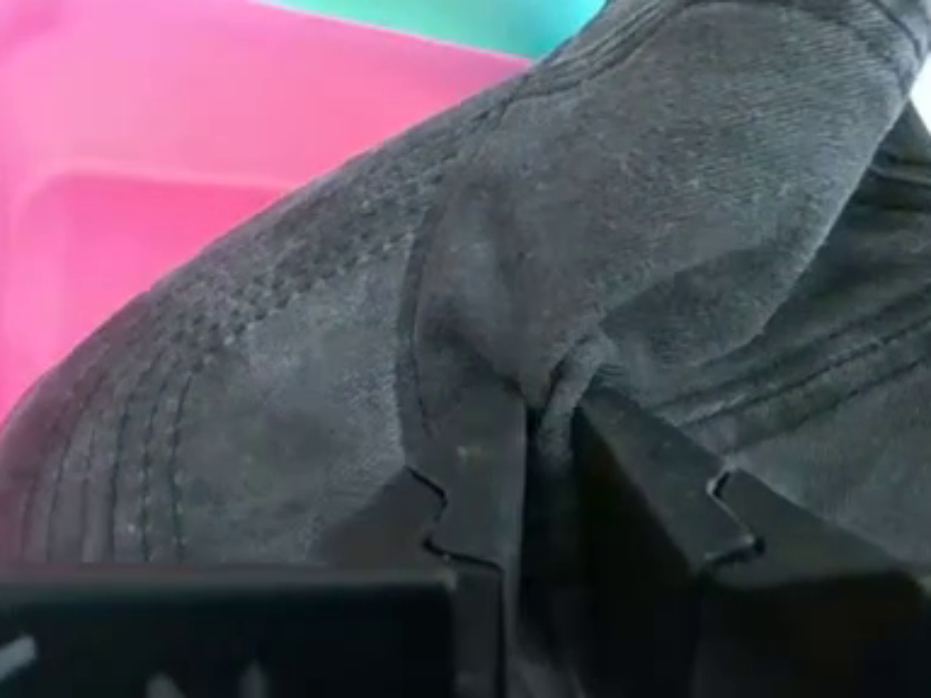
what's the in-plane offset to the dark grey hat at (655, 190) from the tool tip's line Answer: 14 mm right, then 29 mm up.
